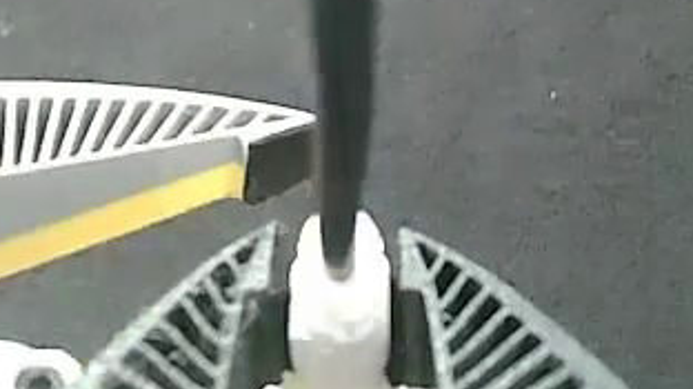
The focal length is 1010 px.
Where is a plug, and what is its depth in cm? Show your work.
Position in the image: (338, 347)
Endpoints: (288, 328), (389, 322)
Apparent size = √((389 - 288)² + (328 - 322)²) = 101 px
Physical size ≈ 1.2 cm
Depth = focal length · physical size / apparent size = 1010 · 1.2 / 101 = 12.0 cm
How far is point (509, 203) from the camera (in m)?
0.260
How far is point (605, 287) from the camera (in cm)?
23.9
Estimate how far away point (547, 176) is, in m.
0.262
